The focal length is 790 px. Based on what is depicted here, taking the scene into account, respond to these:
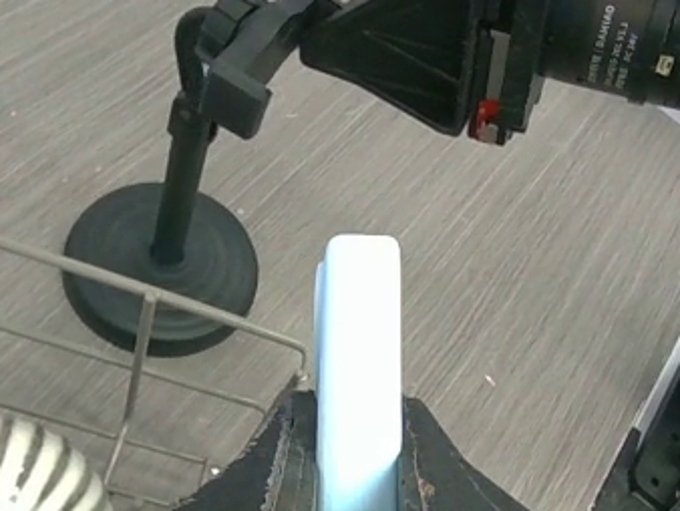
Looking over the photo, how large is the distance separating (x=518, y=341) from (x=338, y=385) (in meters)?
0.433

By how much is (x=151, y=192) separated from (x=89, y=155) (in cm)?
5.4

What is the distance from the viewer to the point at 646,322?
569mm

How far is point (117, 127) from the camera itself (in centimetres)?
52.5

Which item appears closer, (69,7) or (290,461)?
(290,461)

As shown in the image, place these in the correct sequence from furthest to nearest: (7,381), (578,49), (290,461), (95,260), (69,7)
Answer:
(69,7)
(95,260)
(7,381)
(578,49)
(290,461)

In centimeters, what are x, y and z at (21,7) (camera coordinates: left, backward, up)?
(21.6, -55.5, 16.8)

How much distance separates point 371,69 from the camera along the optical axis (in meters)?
0.322

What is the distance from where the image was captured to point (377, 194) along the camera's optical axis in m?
0.559

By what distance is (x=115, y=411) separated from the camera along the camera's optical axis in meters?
0.424

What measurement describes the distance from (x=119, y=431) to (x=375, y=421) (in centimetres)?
32.1

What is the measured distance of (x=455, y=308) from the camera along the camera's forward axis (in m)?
0.525

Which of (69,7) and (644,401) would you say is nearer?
(644,401)

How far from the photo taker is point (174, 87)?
557 millimetres

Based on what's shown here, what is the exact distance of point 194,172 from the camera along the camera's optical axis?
396 mm

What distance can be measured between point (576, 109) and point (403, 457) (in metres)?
0.617

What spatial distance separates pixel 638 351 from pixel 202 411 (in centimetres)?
31.3

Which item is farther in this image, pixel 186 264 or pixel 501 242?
pixel 501 242

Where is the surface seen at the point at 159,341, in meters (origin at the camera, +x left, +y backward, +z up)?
(0.099, -0.439, -0.048)

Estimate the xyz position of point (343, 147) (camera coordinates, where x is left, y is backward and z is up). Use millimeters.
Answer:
(-3, -573, 76)

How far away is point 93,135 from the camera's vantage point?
0.516 meters

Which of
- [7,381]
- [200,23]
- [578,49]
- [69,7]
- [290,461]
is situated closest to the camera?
[290,461]

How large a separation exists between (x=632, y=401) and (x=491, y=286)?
0.124m
